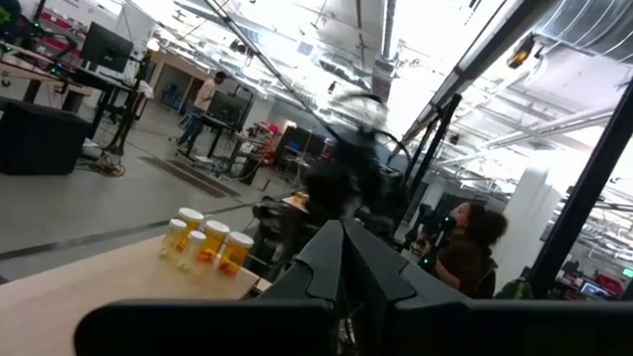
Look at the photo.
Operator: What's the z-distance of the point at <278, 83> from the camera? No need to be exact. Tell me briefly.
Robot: It's about 5.2 m away.
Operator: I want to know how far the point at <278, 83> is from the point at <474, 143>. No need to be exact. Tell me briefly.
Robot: Straight line: 3.2 m.
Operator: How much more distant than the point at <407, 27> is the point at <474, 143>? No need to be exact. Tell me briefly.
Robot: Approximately 1.3 m.
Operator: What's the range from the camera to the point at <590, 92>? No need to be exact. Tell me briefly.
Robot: Estimated at 3.2 m.
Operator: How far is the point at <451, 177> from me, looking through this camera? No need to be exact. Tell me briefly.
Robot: I'd estimate 4.9 m.
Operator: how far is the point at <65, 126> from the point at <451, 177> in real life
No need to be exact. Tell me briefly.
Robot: Estimated: 4.8 m.
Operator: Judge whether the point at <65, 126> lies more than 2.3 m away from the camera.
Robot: Yep
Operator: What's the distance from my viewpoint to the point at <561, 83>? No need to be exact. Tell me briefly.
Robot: Around 3.2 m.
